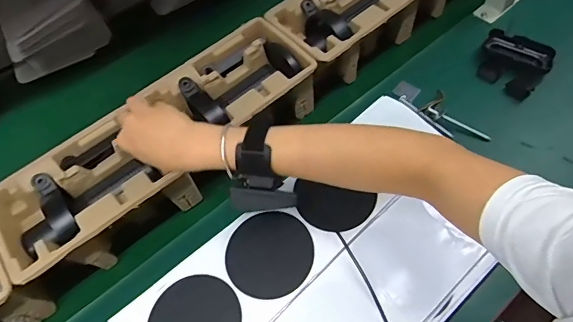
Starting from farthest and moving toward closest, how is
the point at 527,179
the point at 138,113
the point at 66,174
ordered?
the point at 66,174 > the point at 138,113 > the point at 527,179

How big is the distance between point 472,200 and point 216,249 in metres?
0.275

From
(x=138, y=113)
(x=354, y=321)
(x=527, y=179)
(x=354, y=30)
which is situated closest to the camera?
(x=527, y=179)

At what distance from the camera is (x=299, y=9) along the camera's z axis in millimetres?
648

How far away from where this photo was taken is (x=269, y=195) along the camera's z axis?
43.3cm

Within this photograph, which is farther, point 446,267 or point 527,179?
point 446,267

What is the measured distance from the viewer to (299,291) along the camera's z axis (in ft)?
1.446

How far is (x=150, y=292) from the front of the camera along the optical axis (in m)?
0.464

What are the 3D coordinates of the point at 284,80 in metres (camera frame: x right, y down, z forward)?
(-0.002, -0.112, 0.578)

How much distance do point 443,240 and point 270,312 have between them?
0.671 feet

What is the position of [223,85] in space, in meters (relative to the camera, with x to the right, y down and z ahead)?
(-0.091, -0.111, 0.618)

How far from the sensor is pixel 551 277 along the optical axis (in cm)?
26.2

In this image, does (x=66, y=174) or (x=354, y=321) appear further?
(x=66, y=174)

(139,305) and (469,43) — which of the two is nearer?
(139,305)

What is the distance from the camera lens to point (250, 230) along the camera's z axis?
0.475 meters

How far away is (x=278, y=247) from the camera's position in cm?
46.5

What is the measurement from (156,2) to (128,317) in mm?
601

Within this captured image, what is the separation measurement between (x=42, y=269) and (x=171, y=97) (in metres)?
0.265

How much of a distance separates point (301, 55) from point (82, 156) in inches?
12.63

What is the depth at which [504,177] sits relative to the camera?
325 mm

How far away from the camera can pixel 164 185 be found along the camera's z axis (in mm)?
529

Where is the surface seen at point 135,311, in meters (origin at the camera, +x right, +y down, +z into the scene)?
(-0.157, 0.157, 0.456)

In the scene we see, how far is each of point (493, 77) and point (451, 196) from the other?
1.221ft
